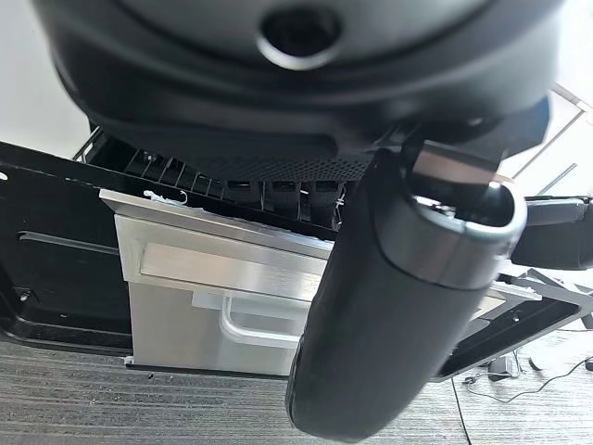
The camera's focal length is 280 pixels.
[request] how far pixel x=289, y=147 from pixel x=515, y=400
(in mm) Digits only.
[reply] 1195
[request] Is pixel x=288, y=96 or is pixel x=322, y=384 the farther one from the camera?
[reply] pixel x=322, y=384
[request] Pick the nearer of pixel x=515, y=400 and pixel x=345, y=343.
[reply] pixel x=345, y=343
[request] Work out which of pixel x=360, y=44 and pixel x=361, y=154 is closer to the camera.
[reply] pixel x=360, y=44
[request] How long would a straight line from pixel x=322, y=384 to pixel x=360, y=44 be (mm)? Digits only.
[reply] 84
